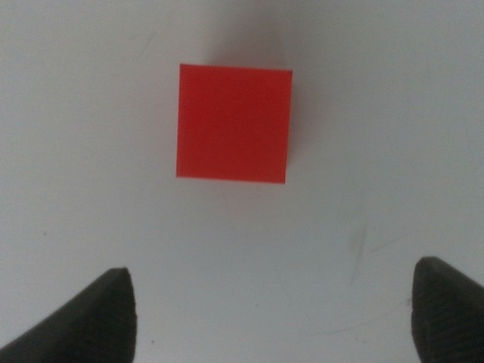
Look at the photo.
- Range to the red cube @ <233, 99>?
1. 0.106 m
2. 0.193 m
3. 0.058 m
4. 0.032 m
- 2
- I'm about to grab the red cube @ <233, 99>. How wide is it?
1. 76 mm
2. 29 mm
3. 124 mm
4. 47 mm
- 4
